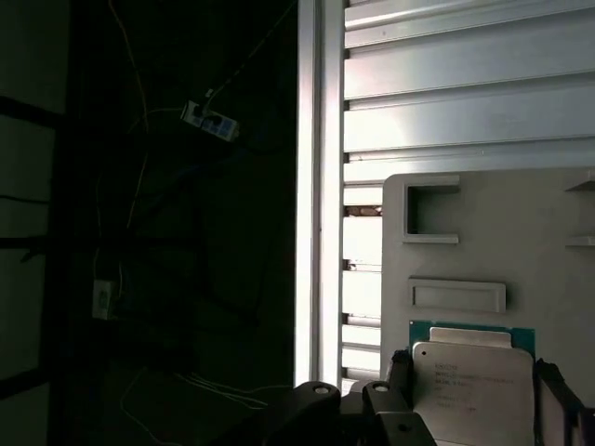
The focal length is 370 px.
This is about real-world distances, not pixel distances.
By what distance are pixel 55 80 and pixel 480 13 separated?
62.00 inches

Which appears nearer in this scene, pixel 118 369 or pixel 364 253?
pixel 364 253

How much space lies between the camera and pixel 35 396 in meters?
1.354

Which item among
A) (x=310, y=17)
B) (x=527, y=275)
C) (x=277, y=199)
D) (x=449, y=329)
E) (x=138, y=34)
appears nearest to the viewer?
(x=449, y=329)

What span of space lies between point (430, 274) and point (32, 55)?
5.216ft

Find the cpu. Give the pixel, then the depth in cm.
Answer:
(471, 382), 13.1 cm

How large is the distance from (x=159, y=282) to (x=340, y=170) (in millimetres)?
1166

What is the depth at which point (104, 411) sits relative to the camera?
1.353 metres

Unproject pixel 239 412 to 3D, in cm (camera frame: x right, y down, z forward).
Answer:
(-17.8, 57.4, 115.5)

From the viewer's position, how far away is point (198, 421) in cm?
121.1

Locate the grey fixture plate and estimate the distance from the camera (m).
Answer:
(521, 233), 0.214 m

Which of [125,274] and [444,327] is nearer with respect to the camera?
[444,327]

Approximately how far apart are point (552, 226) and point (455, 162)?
6.6 cm

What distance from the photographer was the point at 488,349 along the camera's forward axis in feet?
0.429

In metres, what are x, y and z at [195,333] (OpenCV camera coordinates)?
(-0.333, 0.343, 1.223)

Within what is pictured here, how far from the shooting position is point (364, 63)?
10.07 inches

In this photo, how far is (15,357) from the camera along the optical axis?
1.289 meters

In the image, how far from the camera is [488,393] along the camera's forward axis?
128mm

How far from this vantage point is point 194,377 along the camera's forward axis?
1.221 metres
